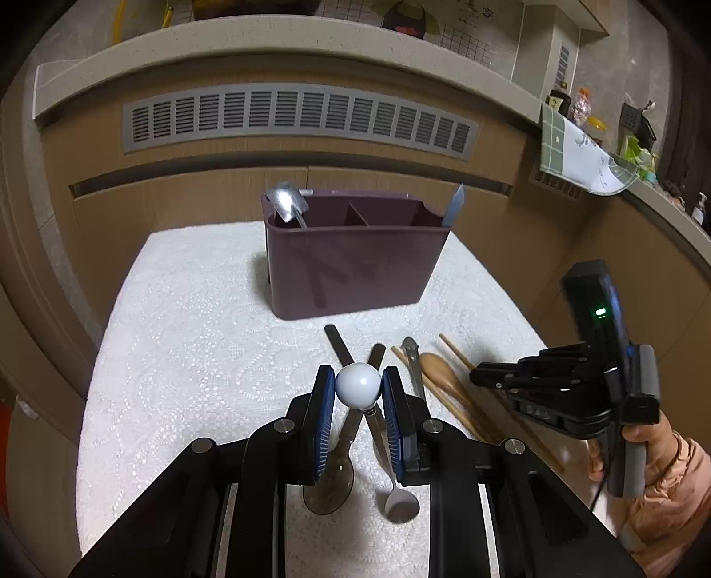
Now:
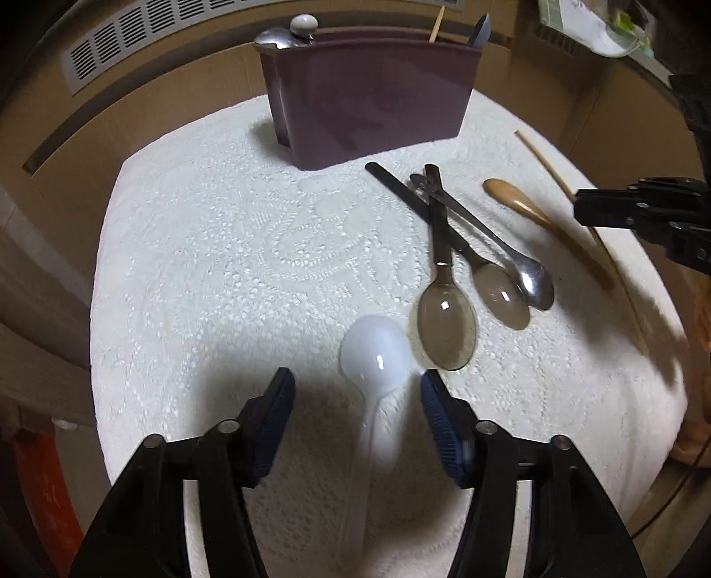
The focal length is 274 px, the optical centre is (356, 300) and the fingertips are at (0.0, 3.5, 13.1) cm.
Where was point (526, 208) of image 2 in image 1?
[448, 384]
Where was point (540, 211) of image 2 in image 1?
[461, 387]
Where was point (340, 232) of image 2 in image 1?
[286, 381]
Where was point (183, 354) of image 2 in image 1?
[158, 426]
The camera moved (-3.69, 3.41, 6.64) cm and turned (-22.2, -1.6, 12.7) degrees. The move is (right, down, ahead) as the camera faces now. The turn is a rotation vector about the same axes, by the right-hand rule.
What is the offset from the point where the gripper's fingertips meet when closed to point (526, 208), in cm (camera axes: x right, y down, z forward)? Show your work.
Match in image 1: (448, 384)
Lens distortion: too large to triangulate
Depth by eye ~ 18.0 cm
Right of the camera ~ 13.6 cm
Down from the camera ~ -7.3 cm
Offset = (right, down, depth) - fingertips = (13.6, -7.3, 18.0) - (0.0, 3.5, 13.1) = (13.6, -10.8, 4.9) cm
Between the fingers? no
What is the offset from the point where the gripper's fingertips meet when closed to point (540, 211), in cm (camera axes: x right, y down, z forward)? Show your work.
Match in image 1: (461, 387)
Lens distortion: too large to triangulate
Depth by eye ~ 18.0 cm
Right of the camera ~ 15.2 cm
Down from the camera ~ -7.3 cm
Offset = (right, down, depth) - fingertips = (15.2, -7.3, 18.0) - (0.0, 3.5, 13.1) = (15.2, -10.8, 4.9) cm
Between the fingers? no
